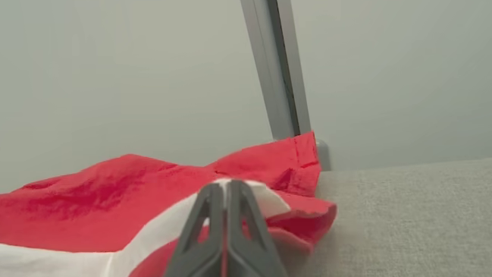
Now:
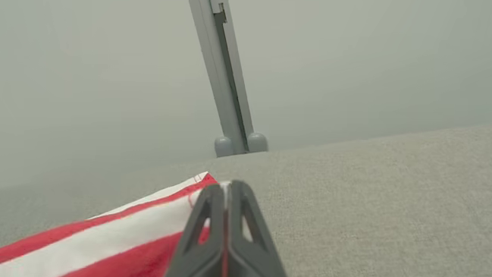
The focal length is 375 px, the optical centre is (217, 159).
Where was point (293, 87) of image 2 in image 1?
[367, 78]
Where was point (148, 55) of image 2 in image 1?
[182, 38]
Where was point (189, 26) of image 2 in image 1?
[232, 0]
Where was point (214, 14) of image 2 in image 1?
out of view
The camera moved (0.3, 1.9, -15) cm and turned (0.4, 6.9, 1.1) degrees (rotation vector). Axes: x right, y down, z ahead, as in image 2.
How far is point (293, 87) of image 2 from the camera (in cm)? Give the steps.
Same point in image 1: (367, 78)
Lens distortion: small
Corrected for the turn = (367, 78) rotated by (-0.4, -6.9, -1.1) degrees = (315, 82)
Shift in x = 315 - 293 = 22 px
Pixels from centre = 315 - 217 = 98 px
Depth = (focal length × move right - pixels from centre × move ahead) / shift = (375 × 0.3 - 98 × (-15)) / 22 = (112.5 - (-1470)) / 22 = 1582.5 / 22 = 71.9 cm
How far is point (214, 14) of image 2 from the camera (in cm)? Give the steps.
Same point in image 1: out of view, so can't triangulate
Estimated depth ≈ 68.5 cm
